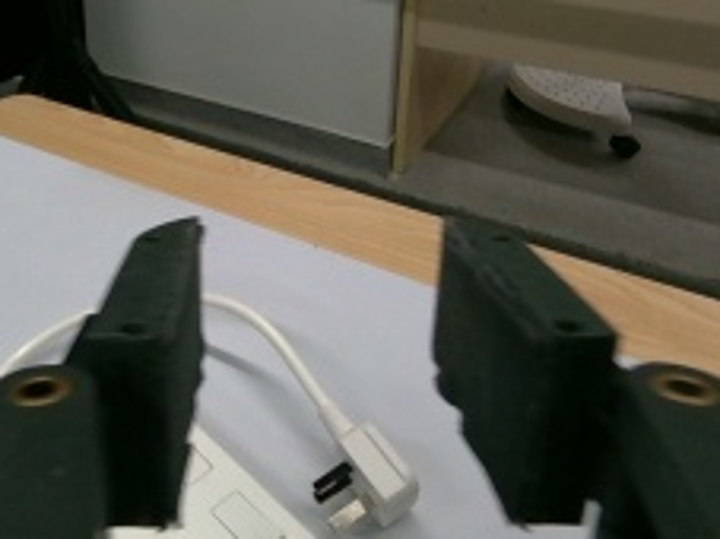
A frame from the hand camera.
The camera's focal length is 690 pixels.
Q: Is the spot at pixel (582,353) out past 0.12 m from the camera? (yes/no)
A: No.
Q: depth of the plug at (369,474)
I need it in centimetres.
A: 27.9
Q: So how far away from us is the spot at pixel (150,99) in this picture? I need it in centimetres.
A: 185.1
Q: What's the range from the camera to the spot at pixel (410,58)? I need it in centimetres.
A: 150.0
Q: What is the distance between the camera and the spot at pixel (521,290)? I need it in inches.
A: 3.2
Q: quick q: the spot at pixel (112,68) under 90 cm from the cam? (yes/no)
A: No.
